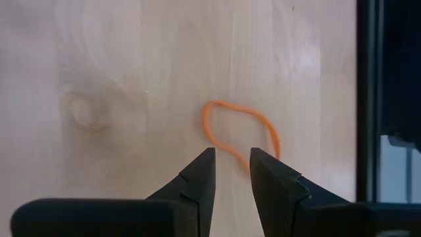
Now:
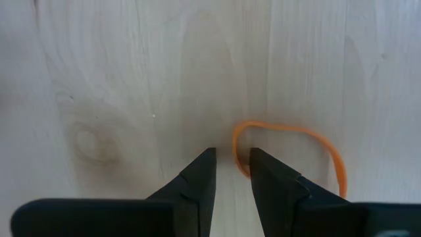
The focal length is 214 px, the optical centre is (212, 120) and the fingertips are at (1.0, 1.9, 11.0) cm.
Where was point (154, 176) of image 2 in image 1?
[140, 146]
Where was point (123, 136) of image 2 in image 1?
[117, 107]
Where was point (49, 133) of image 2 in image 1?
[44, 100]
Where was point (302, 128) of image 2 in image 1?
[250, 108]
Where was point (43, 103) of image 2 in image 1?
[44, 71]
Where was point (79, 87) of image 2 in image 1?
[83, 61]
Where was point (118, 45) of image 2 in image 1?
[123, 33]
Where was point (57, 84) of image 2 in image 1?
[62, 56]
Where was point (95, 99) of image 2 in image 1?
[96, 72]
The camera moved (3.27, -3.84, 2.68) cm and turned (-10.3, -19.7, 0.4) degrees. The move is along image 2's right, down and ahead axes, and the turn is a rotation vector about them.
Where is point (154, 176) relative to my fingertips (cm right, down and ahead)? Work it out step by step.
Match in image 1: (140, 146)
Lens distortion: small
Without the rotation = (140, 146) rotated by (10.3, 19.7, -0.4) degrees = (217, 107)
Shift in y = 107 − 176 = -69 px
Pixels from centre = 107 − 120 = -13 px
Depth = (focal length × move down − pixels from centre × move ahead) / shift = (214 × (-3.84) − (-13) × 2.68) / (-69) = (-821.76 − (-34.84)) / (-69) = -786.92 / (-69) = 11.4 cm
Right of the camera = (x − centre x) × depth / focal length = (154 − 212) × 11.4 / 214 = -3.1 cm
Down from the camera = (y − centre y) × depth / focal length = (176 − 120) × 11.4 / 214 = 3.0 cm
Offset = (right, down, depth) − fingertips = (-3.1, 3.0, 11.4) − (1.0, 1.9, 11.0) = (-4.1, 1.1, 0.4) cm
Is that point where the fingertips would close? maybe
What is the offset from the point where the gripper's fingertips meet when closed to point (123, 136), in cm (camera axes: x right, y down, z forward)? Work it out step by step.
Match in image 1: (117, 107)
Lens distortion: small
Without the rotation = (117, 107) rotated by (10.3, 19.7, -0.4) degrees = (195, 70)
Shift in x = 195 − 123 = 72 px
Pixels from centre = 195 − 212 = -17 px
Depth = (focal length × move right − pixels from centre × move ahead) / shift = (214 × 3.27 − (-17) × 2.68) / 72 = (699.78 − (-45.56)) / 72 = 745.34 / 72 = 10.4 cm
Right of the camera = (x − centre x) × depth / focal length = (123 − 212) × 10.4 / 214 = -4.3 cm
Down from the camera = (y − centre y) × depth / focal length = (136 − 120) × 10.4 / 214 = 0.8 cm
Offset = (right, down, depth) − fingertips = (-4.3, 0.8, 10.4) − (1.0, 1.9, 11.0) = (-5.3, -1.1, -0.6) cm
Is that point where the fingertips would close? no
